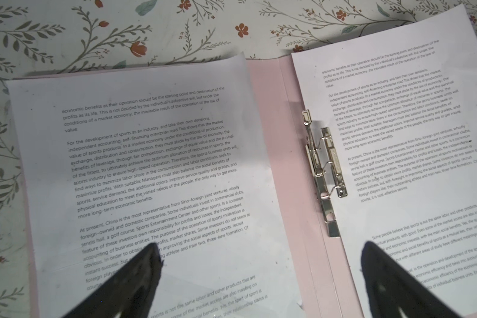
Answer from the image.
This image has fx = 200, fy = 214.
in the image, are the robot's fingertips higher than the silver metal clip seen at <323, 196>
No.
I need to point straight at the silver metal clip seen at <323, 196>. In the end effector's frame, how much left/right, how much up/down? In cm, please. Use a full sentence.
The in-plane displacement from the gripper axis to the silver metal clip seen at <323, 196> amounts to 7.1cm right and 6.5cm down.
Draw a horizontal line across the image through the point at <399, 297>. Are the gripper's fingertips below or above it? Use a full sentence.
In the image, the gripper's fingertips are above the point at <399, 297>.
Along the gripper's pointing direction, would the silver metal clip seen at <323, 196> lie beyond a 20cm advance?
no
